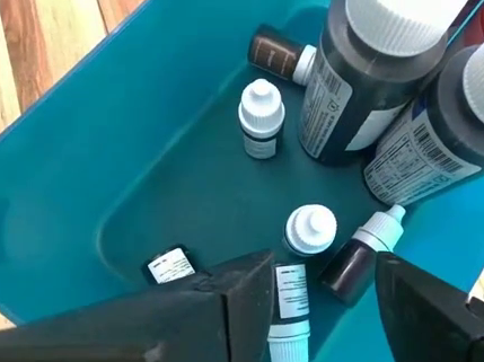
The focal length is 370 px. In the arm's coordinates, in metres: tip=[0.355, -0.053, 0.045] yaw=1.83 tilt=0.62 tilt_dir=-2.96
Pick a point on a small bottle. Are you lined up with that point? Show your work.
Small bottle: at (349, 273)
Where the gripper would land if it went straight down: (313, 275)
Offset right in the picture: about 0.013 m
Offset up in the picture: about 0.001 m
Picture right, in the arm's axes = (cos(yaw), sin(yaw)) = (cos(1.83), sin(1.83)) = (-0.256, 0.967)
Picture up, in the arm's axes = (-sin(yaw), cos(yaw)) = (-0.967, -0.256)
Move = offset right * picture right + offset up * picture up = 0.013 * (-0.256, 0.967) + 0.001 * (-0.967, -0.256) = (-0.004, 0.012) m
New position = tip + move = (0.355, -0.053) + (-0.004, 0.012) = (0.351, -0.041) m
Distance to move = sqrt((-0.004)^2 + 0.012^2) = 0.013 m
Lined up (within 0.02 m)? 0.013 < 0.02, so yes
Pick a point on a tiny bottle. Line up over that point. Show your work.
Tiny bottle: at (279, 55)
Where the gripper would land if it went straight down: (313, 275)
Offset right in the picture: about -0.016 m
Offset up in the picture: about 0.094 m
Picture right, in the arm's axes = (cos(yaw), sin(yaw)) = (cos(1.83), sin(1.83)) = (-0.256, 0.967)
Picture up, in the arm's axes = (-sin(yaw), cos(yaw)) = (-0.967, -0.256)
Move = offset right * picture right + offset up * picture up = -0.016 * (-0.256, 0.967) + 0.094 * (-0.967, -0.256) = (-0.087, -0.040) m
New position = tip + move = (0.355, -0.053) + (-0.087, -0.040) = (0.268, -0.093) m
Distance to move = sqrt((-0.087)^2 + (-0.040)^2) = 0.096 m
Lined up to begin with (within 0.02 m)? 0.096 >= 0.02, so no
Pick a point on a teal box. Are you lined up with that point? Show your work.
Teal box: at (119, 175)
Where the gripper would land if it went straight down: (313, 275)
Offset right in the picture: about -0.082 m
Offset up in the picture: about 0.039 m
Picture right, in the arm's axes = (cos(yaw), sin(yaw)) = (cos(1.83), sin(1.83)) = (-0.256, 0.967)
Picture up, in the arm's axes = (-sin(yaw), cos(yaw)) = (-0.967, -0.256)
Move = offset right * picture right + offset up * picture up = -0.082 * (-0.256, 0.967) + 0.039 * (-0.967, -0.256) = (-0.017, -0.089) m
New position = tip + move = (0.355, -0.053) + (-0.017, -0.089) = (0.338, -0.142) m
Distance to move = sqrt((-0.017)^2 + (-0.089)^2) = 0.091 m
Lined up (within 0.02 m)? 0.091 >= 0.02, so no
